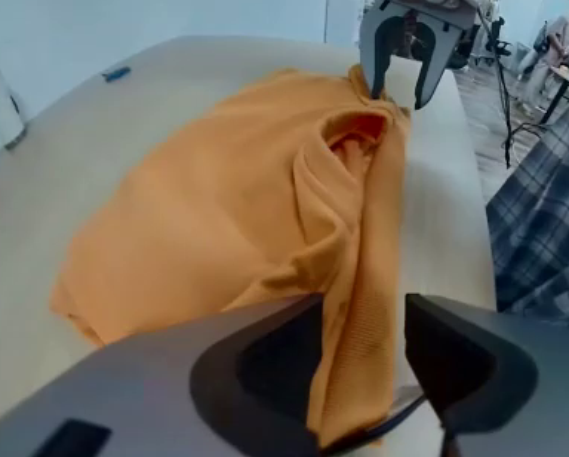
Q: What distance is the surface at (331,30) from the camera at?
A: About 155.2 cm.
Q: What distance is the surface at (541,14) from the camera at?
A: About 121.0 cm.
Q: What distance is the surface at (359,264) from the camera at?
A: About 14.7 cm.
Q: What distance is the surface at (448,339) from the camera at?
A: About 5.7 cm.
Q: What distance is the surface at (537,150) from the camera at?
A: About 13.5 cm.
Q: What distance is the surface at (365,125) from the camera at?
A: About 19.7 cm.
